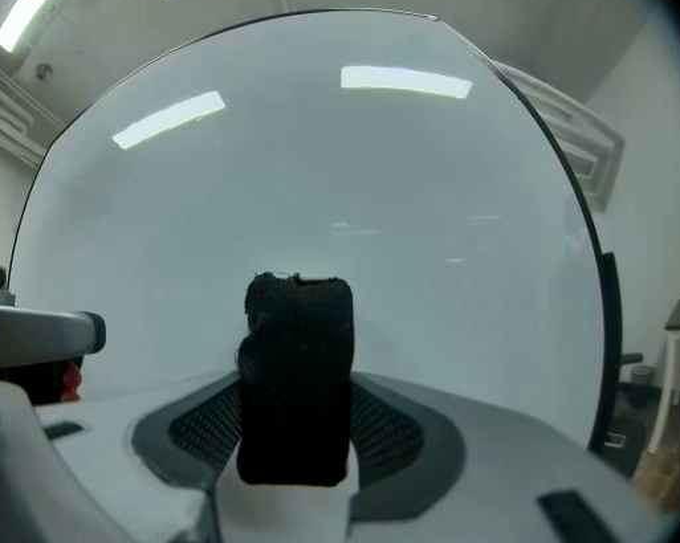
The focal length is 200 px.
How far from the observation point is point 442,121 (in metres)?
0.20

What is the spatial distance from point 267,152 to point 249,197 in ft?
0.17

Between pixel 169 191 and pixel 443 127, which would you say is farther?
pixel 443 127

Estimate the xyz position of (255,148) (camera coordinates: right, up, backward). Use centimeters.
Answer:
(-8.0, 12.4, -17.0)

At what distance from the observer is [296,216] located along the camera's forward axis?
159mm

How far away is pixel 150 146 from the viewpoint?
0.545ft

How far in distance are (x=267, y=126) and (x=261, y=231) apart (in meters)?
0.12

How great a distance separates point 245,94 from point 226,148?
9.9 centimetres

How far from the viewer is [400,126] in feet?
0.61

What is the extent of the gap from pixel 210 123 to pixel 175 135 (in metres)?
0.05

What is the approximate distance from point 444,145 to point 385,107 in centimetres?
7.6

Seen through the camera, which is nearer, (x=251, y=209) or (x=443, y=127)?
(x=251, y=209)

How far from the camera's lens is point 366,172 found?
0.17 m

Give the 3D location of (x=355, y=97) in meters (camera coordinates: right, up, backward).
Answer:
(0.026, 0.199, -0.192)

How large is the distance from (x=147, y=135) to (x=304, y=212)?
270mm

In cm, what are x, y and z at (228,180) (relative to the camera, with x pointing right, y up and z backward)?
(-10.2, 8.8, -16.1)

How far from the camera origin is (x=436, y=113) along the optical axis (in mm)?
196

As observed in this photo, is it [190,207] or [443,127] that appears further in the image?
[443,127]

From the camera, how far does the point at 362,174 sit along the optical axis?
0.17 m

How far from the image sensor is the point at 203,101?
182 millimetres

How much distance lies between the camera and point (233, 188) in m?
0.16
